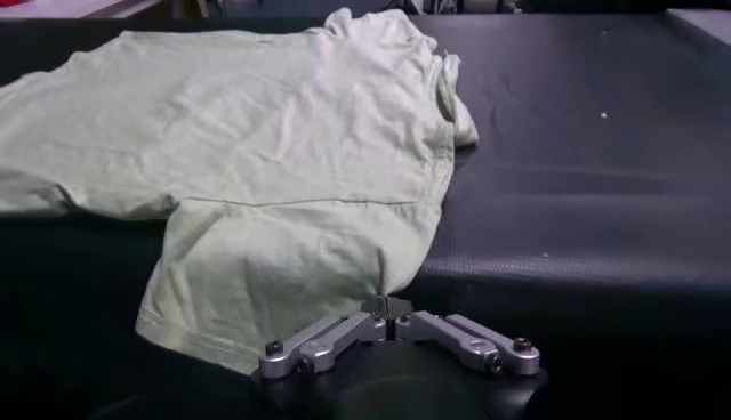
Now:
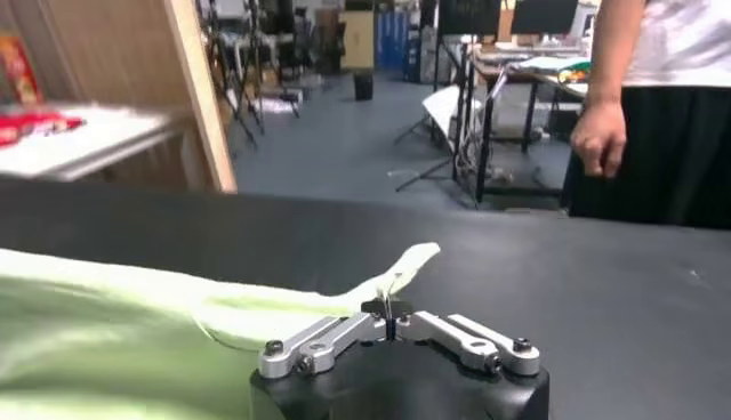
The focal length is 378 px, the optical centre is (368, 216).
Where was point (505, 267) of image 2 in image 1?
[482, 37]
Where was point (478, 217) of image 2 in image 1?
[461, 16]
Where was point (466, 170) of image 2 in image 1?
hidden
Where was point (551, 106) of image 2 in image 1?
out of view
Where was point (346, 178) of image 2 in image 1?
hidden
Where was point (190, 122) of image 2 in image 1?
out of view
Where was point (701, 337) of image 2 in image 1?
[600, 55]
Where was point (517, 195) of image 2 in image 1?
hidden
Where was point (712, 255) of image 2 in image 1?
[621, 24]
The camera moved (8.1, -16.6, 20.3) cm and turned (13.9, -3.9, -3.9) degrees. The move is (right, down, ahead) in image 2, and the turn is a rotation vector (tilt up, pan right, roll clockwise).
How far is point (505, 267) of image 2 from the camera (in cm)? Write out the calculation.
Match in image 1: (482, 37)
Lens distortion: small
Corrected for the turn = (482, 37) rotated by (-13.9, 3.9, 3.9) degrees = (509, 145)
Parallax in y = 145 - 267 = -122 px
Pixels from centre = 145 - 216 = -71 px
Depth = (focal length · move down - pixels from centre · move ahead) / parallax = (378 · (-16.6) - (-71) · 20.3) / (-122) = (-6274.8 - (-1441.3)) / (-122) = -4833.5 / (-122) = 39.6 cm
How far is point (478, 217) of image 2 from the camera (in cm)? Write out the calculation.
Match in image 1: (461, 16)
Lens distortion: small
Corrected for the turn = (461, 16) rotated by (-13.9, 3.9, 3.9) degrees = (489, 126)
Parallax in y = 126 - 217 = -91 px
Pixels from centre = 126 - 216 = -90 px
Depth = (focal length · move down - pixels from centre · move ahead) / parallax = (378 · (-16.6) - (-90) · 20.3) / (-91) = (-6274.8 - (-1827)) / (-91) = -4447.8 / (-91) = 48.9 cm
